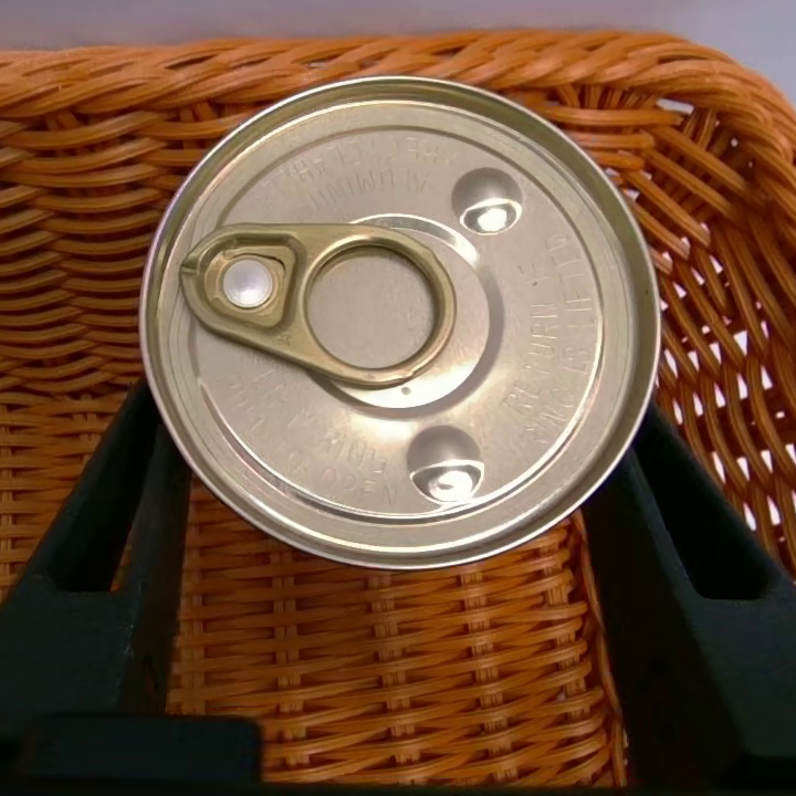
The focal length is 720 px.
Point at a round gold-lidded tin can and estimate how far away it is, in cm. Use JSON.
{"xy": [404, 327], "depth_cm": 9.7}
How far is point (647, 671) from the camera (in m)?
0.087
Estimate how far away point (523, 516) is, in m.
0.093
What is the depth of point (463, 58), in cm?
13.1
